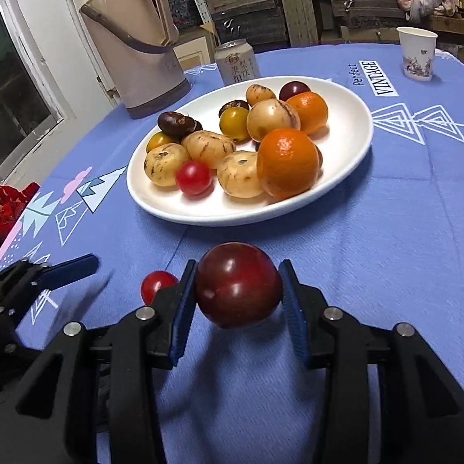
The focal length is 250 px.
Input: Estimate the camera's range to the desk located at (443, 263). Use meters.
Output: 0.120
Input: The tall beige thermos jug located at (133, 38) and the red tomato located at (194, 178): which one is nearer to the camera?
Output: red tomato
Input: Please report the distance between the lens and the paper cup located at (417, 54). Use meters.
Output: 0.254
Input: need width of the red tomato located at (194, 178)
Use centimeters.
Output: 3.3
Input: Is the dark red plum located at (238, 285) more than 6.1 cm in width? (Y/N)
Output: N
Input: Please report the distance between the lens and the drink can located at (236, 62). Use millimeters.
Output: 342
